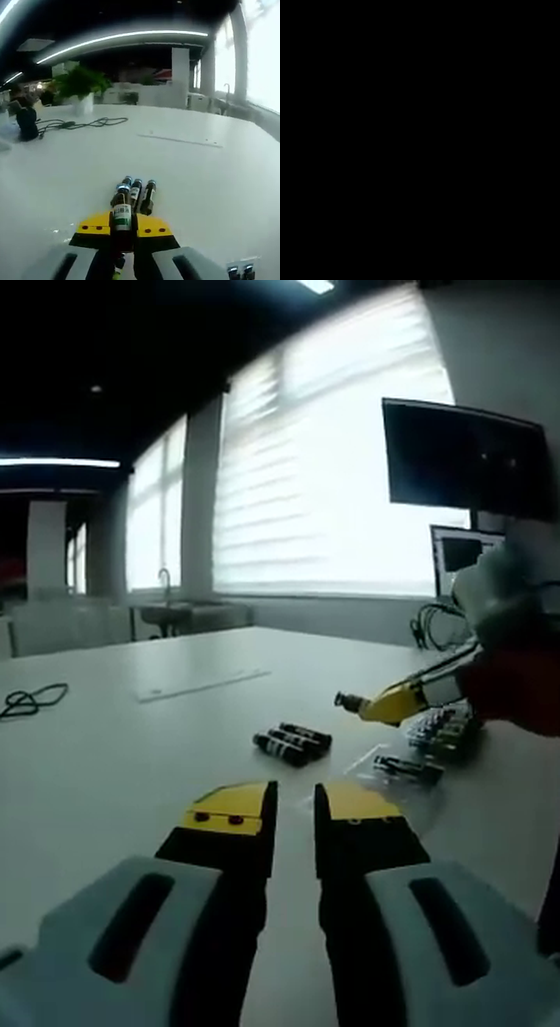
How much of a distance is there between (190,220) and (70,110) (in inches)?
42.37

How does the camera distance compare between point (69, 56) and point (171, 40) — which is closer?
point (171, 40)

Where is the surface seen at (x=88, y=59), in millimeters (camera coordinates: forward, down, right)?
(4624, -3271, -2002)

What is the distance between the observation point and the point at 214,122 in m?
0.68

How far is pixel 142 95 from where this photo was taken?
155.1cm

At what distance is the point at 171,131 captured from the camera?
0.52m

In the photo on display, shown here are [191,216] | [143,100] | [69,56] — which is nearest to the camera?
[191,216]

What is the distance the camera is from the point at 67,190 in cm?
22.3

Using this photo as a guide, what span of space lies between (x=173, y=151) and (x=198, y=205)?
19.5 cm

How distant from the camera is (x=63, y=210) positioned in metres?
0.18

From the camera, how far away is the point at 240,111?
127.2 centimetres

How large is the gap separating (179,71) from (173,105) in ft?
13.04

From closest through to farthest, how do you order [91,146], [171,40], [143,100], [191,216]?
[191,216] → [91,146] → [143,100] → [171,40]

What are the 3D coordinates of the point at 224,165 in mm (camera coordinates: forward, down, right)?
(304, 63, 219)

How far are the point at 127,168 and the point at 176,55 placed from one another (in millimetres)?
5403

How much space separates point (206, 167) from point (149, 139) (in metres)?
0.21

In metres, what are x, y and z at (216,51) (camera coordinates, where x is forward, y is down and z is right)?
(2.737, -2.382, 2.123)

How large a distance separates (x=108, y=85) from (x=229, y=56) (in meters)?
2.87

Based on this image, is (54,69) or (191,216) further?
(54,69)

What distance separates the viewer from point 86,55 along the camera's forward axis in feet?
14.91

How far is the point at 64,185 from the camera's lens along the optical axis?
0.768ft

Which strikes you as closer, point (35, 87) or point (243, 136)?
point (243, 136)

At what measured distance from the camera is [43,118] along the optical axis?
2.579 ft
